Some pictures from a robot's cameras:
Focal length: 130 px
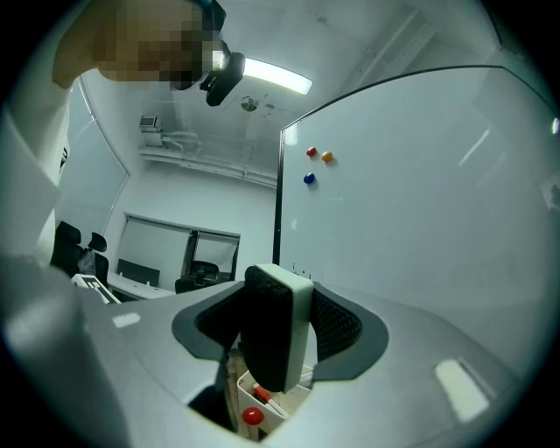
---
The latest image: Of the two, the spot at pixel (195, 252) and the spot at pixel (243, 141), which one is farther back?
The spot at pixel (243, 141).
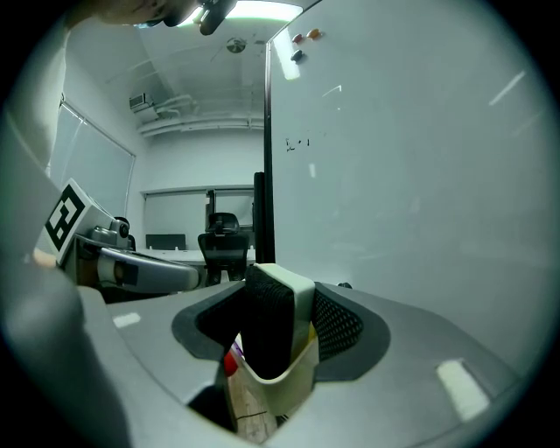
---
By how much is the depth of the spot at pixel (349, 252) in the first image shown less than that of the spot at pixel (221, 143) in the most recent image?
1.8 meters.
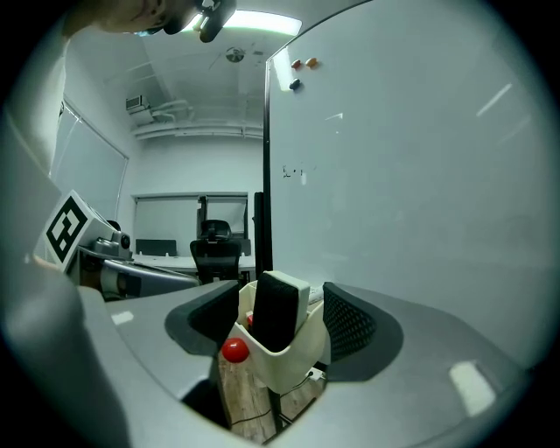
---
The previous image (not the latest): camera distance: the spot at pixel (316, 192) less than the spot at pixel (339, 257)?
No.
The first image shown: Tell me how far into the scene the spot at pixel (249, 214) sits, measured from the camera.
2.4 meters.
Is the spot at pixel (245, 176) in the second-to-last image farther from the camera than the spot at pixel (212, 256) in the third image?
Yes.
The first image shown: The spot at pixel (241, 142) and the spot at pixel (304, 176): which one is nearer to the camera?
The spot at pixel (304, 176).
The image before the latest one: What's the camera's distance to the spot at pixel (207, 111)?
1.8 meters.
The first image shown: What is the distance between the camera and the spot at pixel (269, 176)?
2.3 meters.
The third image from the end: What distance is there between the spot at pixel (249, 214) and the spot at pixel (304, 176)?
2.1 meters.
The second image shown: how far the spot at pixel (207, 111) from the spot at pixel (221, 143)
0.7 meters.
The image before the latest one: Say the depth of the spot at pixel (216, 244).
1.2 meters.
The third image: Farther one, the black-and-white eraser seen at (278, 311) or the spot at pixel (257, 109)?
The spot at pixel (257, 109).
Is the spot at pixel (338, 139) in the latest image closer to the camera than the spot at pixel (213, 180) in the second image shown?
Yes.
